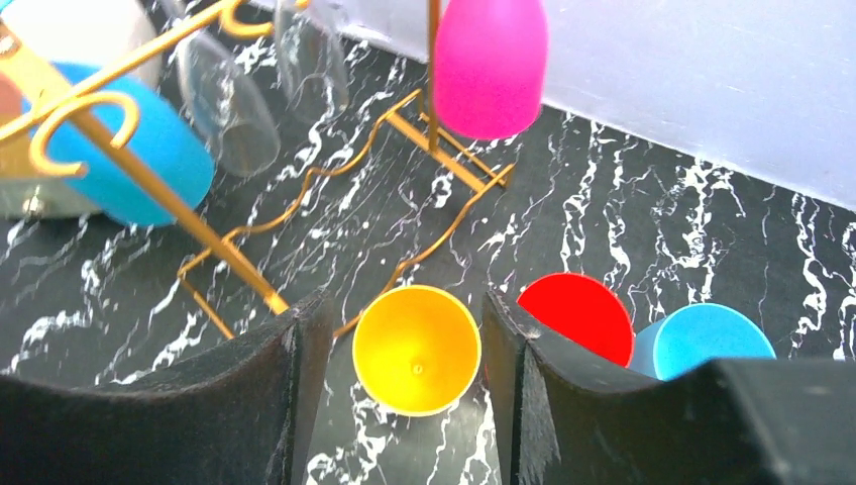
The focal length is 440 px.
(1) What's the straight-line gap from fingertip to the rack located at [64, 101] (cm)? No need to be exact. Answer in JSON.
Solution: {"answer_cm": 13}
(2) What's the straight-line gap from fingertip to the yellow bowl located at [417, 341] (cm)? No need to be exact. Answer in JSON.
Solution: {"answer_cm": 23}
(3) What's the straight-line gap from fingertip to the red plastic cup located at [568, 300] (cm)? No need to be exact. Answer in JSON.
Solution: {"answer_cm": 21}
